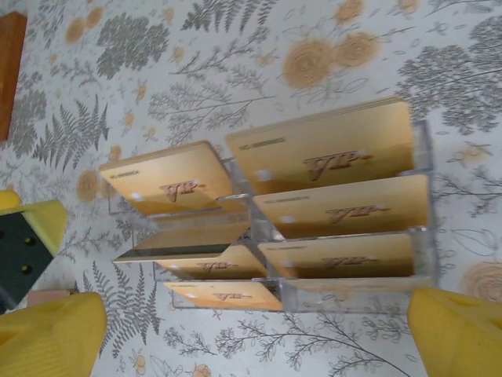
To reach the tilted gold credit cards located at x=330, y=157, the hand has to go right.
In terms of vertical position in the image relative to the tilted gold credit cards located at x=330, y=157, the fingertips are further down.
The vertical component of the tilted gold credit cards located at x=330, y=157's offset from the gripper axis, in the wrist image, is 2.1 cm up.
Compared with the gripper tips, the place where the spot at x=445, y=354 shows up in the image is lower.
